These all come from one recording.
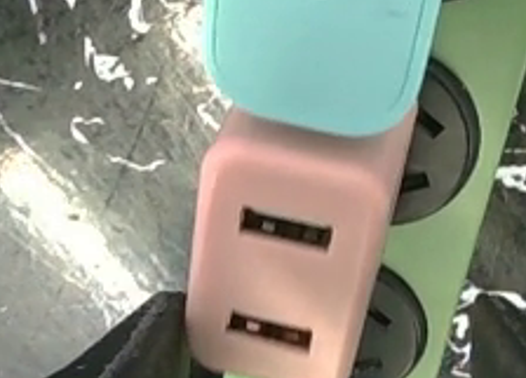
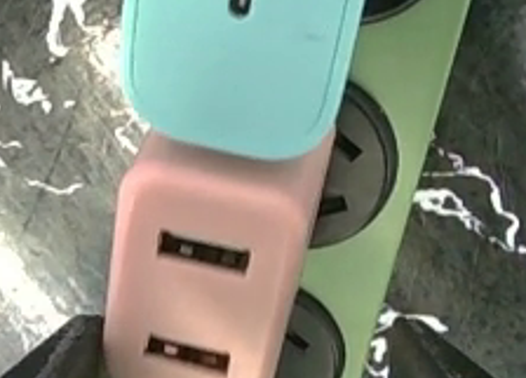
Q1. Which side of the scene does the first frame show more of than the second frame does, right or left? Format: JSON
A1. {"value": "left"}

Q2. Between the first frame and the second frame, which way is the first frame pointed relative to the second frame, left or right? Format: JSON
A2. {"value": "left"}

